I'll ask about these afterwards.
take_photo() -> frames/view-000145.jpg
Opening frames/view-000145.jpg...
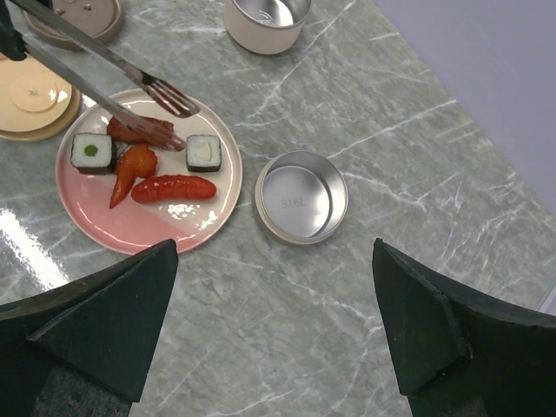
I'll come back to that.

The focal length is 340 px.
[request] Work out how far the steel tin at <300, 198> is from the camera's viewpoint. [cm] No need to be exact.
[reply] about 46cm
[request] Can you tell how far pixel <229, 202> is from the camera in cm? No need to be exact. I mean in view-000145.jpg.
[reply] about 42cm
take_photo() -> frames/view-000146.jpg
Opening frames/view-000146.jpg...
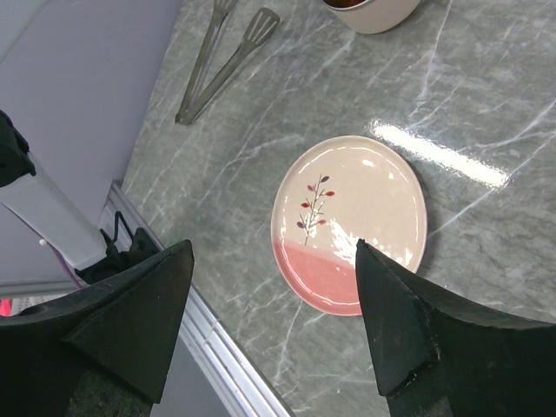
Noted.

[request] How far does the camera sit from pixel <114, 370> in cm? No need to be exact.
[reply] about 8cm
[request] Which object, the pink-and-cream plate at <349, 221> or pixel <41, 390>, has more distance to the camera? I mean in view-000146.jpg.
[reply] the pink-and-cream plate at <349, 221>
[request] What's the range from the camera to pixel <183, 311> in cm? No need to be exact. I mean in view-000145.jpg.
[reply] about 39cm
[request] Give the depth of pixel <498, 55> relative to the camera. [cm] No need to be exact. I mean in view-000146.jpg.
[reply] about 32cm
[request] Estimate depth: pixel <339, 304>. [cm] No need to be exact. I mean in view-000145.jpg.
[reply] about 45cm
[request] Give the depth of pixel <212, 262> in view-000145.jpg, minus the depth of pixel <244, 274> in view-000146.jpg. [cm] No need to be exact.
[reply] -10cm
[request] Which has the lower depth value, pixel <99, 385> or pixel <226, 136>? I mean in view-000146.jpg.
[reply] pixel <99, 385>
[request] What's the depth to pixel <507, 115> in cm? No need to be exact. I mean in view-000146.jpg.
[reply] about 31cm
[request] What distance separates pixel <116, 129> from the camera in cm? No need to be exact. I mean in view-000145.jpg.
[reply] about 40cm
